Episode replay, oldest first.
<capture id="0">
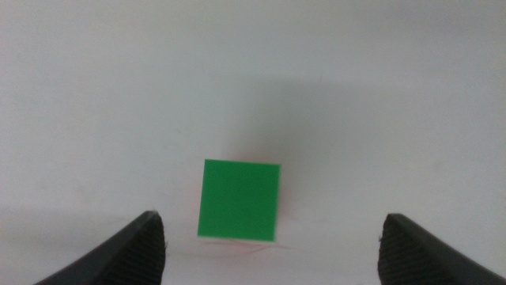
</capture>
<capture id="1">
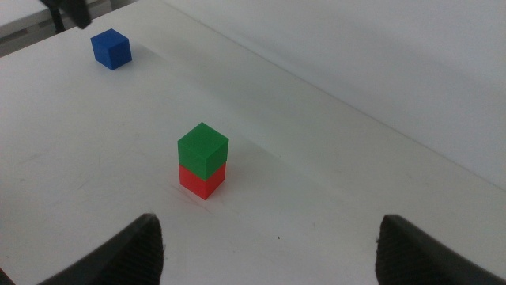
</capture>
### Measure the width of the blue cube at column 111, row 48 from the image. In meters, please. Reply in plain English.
I'd say 0.075 metres.

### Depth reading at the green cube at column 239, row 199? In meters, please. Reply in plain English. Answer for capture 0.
Around 0.238 metres.

